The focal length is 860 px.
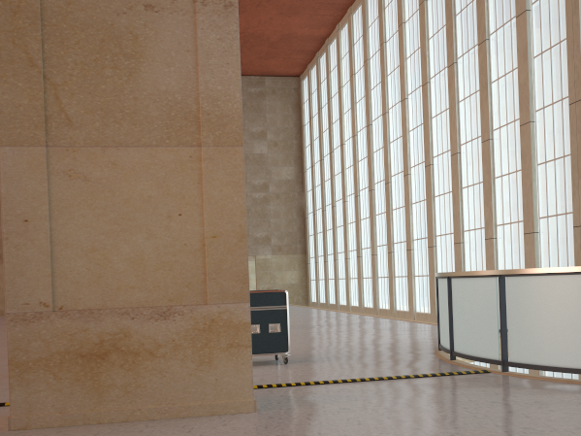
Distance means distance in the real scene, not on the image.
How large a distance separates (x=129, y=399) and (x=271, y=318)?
6.75 meters

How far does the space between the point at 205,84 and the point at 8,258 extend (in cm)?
332

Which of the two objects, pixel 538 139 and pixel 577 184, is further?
pixel 538 139

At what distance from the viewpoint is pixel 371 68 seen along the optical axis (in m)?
46.5

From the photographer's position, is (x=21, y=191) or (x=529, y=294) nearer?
(x=21, y=191)

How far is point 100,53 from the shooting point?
11396 millimetres

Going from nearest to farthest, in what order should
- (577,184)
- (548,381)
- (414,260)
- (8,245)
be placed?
(8,245), (548,381), (577,184), (414,260)

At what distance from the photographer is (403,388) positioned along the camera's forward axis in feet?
42.3

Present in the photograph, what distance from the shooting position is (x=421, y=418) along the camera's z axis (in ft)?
33.3

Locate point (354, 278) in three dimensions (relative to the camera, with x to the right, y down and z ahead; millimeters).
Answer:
(3845, 3609, 51324)

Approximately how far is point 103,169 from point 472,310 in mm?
7383

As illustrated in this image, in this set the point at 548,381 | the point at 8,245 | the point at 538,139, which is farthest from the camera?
the point at 538,139

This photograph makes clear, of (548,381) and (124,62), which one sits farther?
(548,381)

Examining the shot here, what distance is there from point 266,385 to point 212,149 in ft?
14.4

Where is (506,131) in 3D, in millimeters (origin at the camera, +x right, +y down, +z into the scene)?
(7364, -2945, 29030)

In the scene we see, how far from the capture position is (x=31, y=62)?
11.2 metres

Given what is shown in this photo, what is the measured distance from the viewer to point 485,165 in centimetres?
3056

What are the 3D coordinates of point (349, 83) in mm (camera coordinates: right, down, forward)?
(3542, -7889, 51498)

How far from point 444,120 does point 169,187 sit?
25.3 meters

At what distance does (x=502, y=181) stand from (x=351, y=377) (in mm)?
16422

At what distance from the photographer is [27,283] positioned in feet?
36.1

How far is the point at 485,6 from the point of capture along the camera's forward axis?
3048cm

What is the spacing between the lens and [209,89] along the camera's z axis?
11.6 meters
